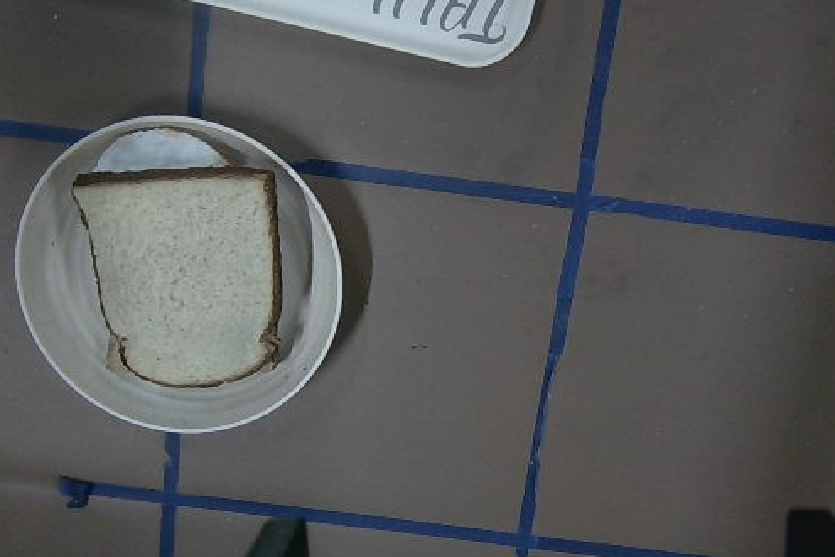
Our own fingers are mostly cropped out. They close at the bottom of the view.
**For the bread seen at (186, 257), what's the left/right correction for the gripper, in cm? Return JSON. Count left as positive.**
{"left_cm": 19.3}

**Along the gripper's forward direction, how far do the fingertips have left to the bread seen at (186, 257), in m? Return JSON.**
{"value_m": 0.319}

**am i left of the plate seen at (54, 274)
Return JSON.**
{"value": false}

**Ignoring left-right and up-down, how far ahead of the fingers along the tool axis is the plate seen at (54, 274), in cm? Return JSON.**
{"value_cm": 33.7}

